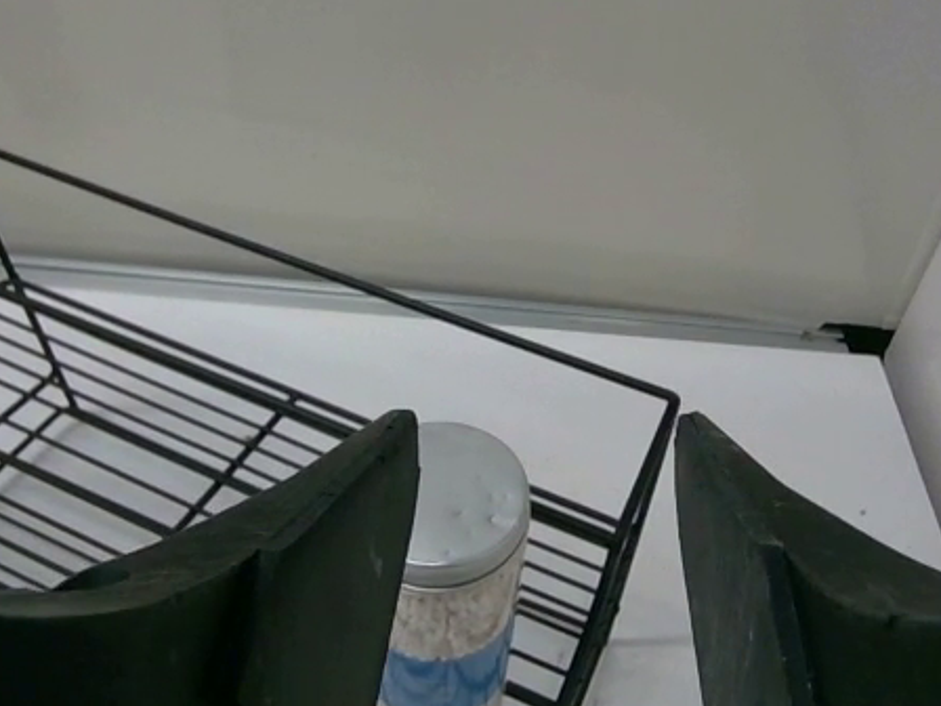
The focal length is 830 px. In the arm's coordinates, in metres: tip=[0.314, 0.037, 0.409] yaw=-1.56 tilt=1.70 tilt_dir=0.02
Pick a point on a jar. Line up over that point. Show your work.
Jar: at (442, 688)
Where the gripper would land: below the image
Error right in the image ≈ -0.027 m
Error up in the image ≈ 0.032 m
Image right, in the arm's axes = (cos(yaw), sin(yaw)) = (cos(-1.56), sin(-1.56)) = (0.011, -1.000)
Image up, in the arm's axes = (-sin(yaw), cos(yaw)) = (1.000, 0.011)
Move = error right × image right + error up × image up = -0.027 × (0.011, -1.000) + 0.032 × (1.000, 0.011) = (0.032, 0.027) m
New position = tip + move = (0.314, 0.037) + (0.032, 0.027) = (0.346, 0.064) m
Length of the move = √(0.032² + 0.027²) = 0.042 m
Lined up before the move (within 0.02 m)? 0.042 ≥ 0.02, so no
